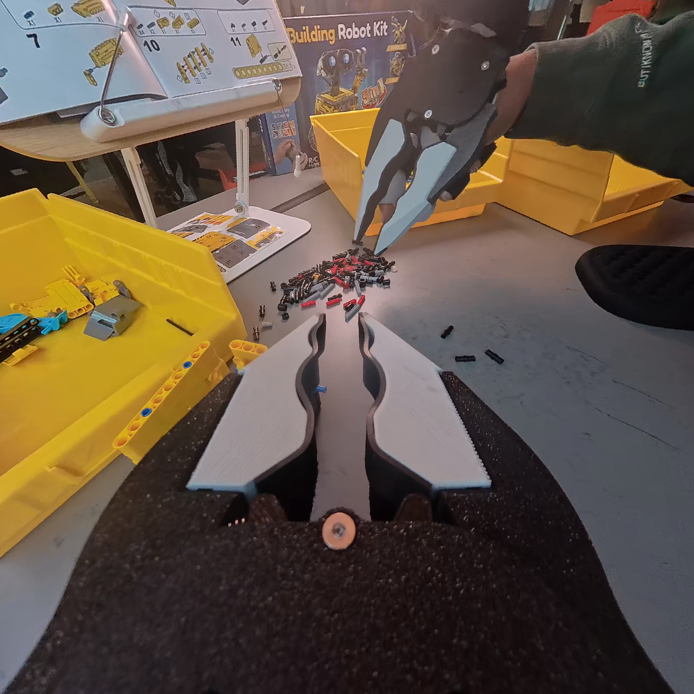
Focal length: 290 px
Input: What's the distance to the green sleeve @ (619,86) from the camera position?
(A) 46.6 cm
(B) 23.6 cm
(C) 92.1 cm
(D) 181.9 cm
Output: (B)
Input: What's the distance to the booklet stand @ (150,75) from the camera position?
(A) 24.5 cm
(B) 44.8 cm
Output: (A)
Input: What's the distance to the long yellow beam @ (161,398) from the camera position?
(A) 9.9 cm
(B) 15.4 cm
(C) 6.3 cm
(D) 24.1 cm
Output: (B)
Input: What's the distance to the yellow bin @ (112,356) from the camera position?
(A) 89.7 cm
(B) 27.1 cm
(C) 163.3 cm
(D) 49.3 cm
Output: (B)
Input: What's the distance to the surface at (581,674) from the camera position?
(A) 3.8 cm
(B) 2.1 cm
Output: (A)
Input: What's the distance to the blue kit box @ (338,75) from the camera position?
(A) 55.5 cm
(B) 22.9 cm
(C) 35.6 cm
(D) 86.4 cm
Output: (A)
